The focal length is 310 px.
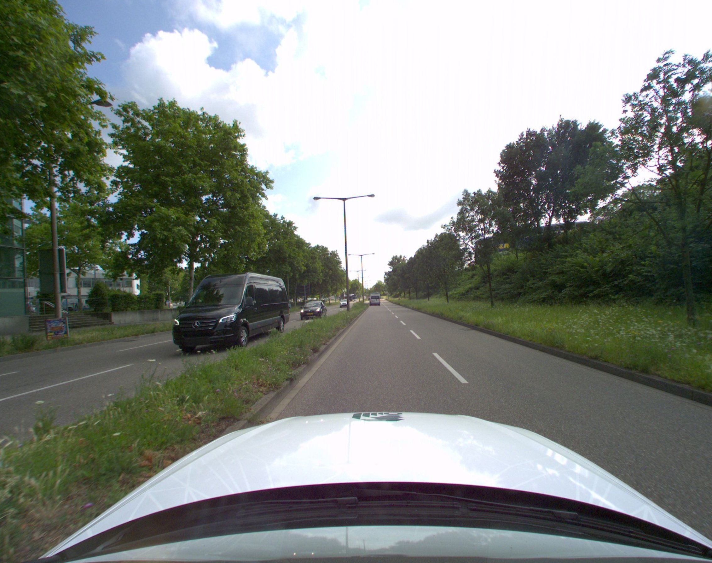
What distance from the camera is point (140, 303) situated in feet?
104

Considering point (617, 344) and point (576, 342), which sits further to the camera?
point (576, 342)

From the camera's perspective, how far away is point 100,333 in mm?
17024

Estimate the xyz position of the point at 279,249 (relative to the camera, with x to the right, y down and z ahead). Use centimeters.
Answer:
(-890, -366, 3696)

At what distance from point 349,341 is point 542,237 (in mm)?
22492

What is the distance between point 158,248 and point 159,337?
950 centimetres

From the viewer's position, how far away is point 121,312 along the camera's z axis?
29.7 m

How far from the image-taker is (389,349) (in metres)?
8.99

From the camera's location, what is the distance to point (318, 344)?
802cm

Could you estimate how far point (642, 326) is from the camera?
858 centimetres

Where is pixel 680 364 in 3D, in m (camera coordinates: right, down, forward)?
(5.25, 1.32, 4.57)

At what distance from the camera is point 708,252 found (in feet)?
39.0

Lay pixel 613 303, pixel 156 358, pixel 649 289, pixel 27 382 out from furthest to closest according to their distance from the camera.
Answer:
pixel 613 303 > pixel 649 289 > pixel 156 358 > pixel 27 382

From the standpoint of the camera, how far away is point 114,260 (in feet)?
133

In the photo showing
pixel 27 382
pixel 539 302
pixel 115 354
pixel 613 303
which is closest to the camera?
pixel 27 382

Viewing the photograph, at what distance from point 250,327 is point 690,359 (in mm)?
11402

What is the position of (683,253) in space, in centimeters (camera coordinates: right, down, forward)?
(1233, -103, 1083)

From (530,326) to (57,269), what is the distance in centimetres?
4878

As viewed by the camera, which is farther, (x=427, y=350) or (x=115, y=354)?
(x=115, y=354)

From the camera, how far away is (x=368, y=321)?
19982mm

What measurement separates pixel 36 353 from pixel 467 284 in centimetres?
4669

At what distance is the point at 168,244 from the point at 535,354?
2348 centimetres

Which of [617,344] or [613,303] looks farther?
[613,303]
